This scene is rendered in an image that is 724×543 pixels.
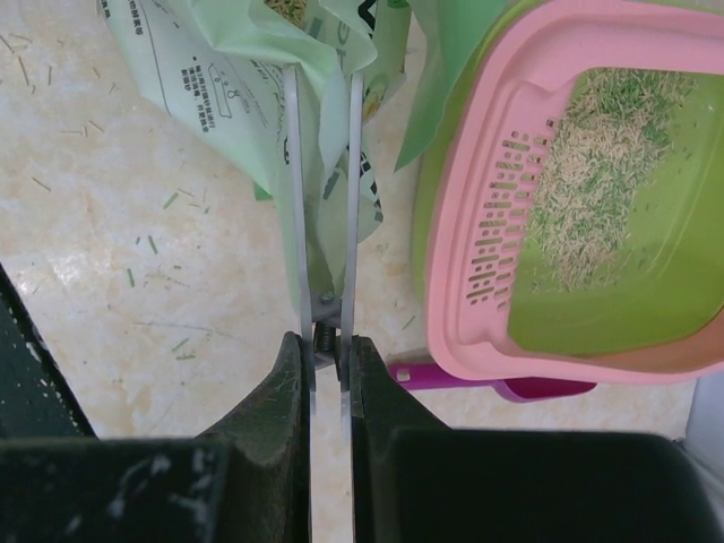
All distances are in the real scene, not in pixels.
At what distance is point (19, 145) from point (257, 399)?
0.298 m

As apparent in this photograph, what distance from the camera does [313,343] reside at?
0.131m

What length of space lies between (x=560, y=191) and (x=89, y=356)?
42.2cm

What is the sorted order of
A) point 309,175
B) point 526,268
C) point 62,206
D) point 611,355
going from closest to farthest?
1. point 309,175
2. point 62,206
3. point 611,355
4. point 526,268

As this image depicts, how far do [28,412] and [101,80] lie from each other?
249mm

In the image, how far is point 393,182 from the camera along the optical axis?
0.396 m

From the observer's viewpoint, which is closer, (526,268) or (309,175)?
(309,175)

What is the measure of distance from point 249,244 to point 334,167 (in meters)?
0.254

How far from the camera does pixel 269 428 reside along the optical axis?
78mm

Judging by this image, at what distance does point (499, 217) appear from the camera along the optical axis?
1.079ft

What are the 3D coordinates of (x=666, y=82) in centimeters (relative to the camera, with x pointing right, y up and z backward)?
(28.0, 17.4, -45.1)

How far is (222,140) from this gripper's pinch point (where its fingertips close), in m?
0.126

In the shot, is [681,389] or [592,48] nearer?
[592,48]

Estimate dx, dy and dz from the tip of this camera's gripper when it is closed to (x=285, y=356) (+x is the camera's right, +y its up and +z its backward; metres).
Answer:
(-0.012, 0.001, 0.031)

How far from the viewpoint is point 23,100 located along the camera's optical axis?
11.32 inches

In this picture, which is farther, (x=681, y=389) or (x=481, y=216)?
(x=681, y=389)

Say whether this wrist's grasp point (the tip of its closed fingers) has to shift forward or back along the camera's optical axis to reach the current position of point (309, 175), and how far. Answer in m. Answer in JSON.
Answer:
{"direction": "back", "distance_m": 0.018}

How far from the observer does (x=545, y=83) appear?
28.5 centimetres

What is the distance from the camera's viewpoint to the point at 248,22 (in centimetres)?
11.9

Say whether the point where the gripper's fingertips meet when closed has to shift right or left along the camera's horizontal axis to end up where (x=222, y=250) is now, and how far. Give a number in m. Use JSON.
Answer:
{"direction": "left", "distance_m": 0.099}

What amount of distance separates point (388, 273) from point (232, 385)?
0.166 m

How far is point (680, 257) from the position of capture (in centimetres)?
52.7

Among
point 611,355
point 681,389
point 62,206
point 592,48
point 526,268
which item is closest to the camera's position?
point 592,48

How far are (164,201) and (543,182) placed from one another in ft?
1.057

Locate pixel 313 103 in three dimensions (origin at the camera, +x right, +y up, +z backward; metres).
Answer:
(-0.012, 0.042, -0.124)

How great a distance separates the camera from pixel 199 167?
34.0cm

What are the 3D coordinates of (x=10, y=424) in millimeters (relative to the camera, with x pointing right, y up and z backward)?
(-264, -115, -358)
